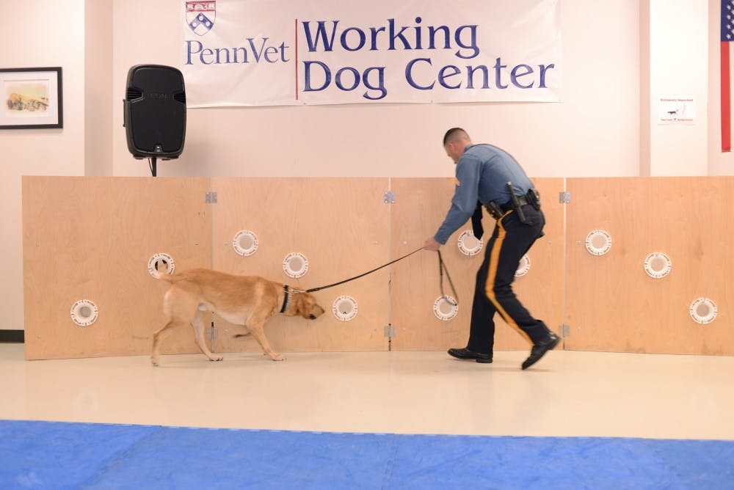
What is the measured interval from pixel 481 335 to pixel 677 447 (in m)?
1.90

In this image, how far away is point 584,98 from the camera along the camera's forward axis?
5.82m

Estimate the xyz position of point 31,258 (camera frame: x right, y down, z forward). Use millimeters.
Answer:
(-2377, 96, 4562)

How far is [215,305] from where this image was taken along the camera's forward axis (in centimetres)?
438

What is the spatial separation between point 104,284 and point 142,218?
1.78 feet

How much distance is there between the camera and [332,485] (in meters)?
2.27

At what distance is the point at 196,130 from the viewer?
602cm

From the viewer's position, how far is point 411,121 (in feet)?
19.3

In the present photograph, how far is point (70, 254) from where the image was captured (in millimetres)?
4602

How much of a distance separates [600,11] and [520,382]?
3.69 m

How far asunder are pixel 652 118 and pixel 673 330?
1.92 metres

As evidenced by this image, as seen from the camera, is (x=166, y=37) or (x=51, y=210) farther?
(x=166, y=37)

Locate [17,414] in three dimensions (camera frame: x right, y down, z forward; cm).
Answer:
(-172, 84, 318)

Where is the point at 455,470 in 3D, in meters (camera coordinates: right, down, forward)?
(0.33, 0.84, 2.40)

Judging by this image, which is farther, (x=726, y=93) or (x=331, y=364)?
(x=726, y=93)

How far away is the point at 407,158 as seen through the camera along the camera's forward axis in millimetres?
5914

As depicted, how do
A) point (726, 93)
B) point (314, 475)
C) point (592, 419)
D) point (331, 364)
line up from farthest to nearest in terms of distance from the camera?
point (726, 93) → point (331, 364) → point (592, 419) → point (314, 475)

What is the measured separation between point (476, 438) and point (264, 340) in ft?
6.97

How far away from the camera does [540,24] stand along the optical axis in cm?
575

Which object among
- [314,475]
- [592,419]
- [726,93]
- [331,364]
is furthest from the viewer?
[726,93]

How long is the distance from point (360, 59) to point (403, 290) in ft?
7.47

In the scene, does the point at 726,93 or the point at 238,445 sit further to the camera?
the point at 726,93

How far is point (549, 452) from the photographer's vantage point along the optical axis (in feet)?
8.46
